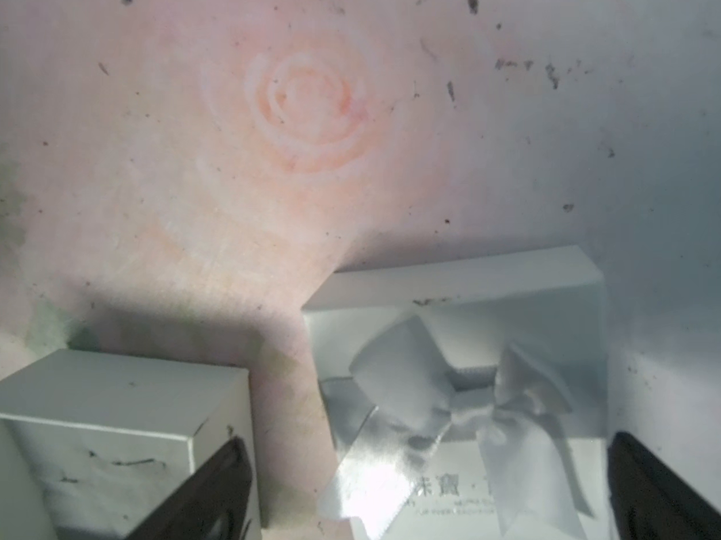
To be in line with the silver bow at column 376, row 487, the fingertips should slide 1.1 cm to the left.
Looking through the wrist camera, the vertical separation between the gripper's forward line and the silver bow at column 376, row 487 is 1.0 cm down.
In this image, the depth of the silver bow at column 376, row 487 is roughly 9.8 cm.
